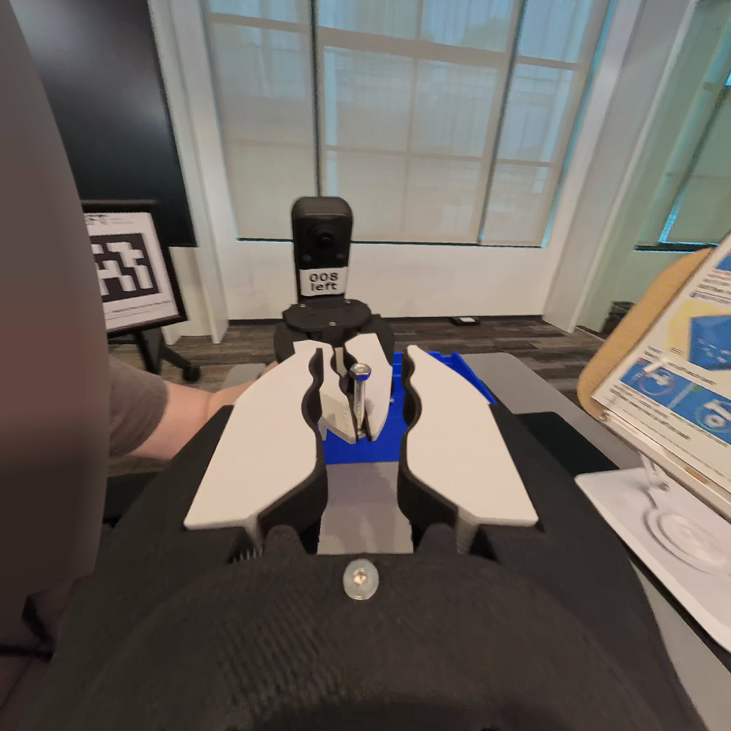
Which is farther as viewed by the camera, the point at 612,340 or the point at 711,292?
the point at 612,340

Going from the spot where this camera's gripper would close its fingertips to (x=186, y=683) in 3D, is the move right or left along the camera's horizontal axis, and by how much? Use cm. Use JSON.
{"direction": "left", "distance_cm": 2.2}

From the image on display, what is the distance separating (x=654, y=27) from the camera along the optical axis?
225.3 centimetres

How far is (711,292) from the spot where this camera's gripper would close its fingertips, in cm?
44.3

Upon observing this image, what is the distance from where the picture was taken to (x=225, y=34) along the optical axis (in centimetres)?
210.0

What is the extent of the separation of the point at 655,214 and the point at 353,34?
11.052 feet

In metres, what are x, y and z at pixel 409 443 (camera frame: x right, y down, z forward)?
(0.012, 0.020, 0.081)

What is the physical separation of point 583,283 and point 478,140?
1634 mm

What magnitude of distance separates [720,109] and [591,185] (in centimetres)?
141.3

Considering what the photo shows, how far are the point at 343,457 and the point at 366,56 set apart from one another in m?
3.032

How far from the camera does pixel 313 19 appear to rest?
7.026ft

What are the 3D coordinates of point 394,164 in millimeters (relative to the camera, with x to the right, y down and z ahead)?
(250, -1724, 2632)

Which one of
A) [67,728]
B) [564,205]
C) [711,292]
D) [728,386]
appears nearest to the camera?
[67,728]

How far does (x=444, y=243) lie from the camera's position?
117.50 inches

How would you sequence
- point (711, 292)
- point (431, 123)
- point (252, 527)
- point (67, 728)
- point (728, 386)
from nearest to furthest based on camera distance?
1. point (67, 728)
2. point (252, 527)
3. point (728, 386)
4. point (711, 292)
5. point (431, 123)

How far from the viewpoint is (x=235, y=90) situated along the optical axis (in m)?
2.238

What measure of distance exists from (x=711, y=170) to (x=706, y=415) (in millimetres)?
4644

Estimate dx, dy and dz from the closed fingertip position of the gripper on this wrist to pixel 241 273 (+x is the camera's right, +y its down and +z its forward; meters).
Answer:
(-1.105, -0.808, 2.584)

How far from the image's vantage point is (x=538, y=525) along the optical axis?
62 mm

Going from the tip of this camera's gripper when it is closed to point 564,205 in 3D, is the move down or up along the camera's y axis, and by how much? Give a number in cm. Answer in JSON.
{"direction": "up", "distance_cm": 152.8}

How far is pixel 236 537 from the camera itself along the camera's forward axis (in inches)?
2.38

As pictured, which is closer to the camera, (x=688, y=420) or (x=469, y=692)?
(x=469, y=692)

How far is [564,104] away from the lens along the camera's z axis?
8.608ft

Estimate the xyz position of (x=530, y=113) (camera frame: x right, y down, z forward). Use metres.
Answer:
(1.406, -2.150, 2.618)

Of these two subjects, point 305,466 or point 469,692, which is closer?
point 469,692

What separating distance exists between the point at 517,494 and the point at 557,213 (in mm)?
3738

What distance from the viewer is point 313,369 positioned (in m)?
0.112
